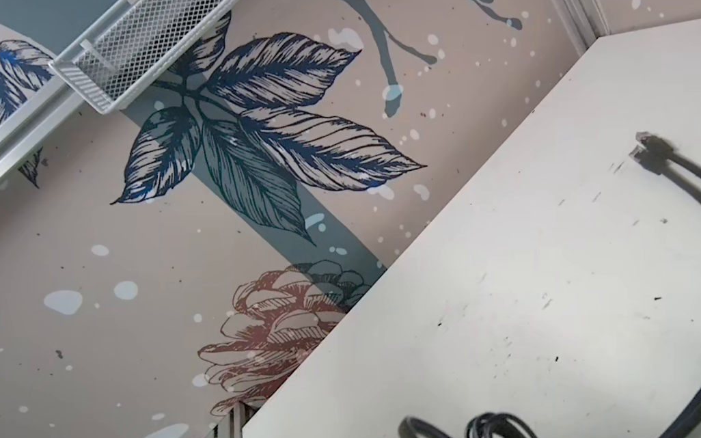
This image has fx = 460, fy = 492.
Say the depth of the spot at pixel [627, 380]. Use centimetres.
around 25.2 cm
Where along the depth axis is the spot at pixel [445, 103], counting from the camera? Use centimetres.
around 67.0 cm
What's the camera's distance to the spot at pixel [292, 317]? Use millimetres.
around 678 mm
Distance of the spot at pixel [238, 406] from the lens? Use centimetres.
around 67.2 cm
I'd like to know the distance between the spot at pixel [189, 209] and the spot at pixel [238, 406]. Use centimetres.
around 25.9 cm
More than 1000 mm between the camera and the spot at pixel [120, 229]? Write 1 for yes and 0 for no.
0
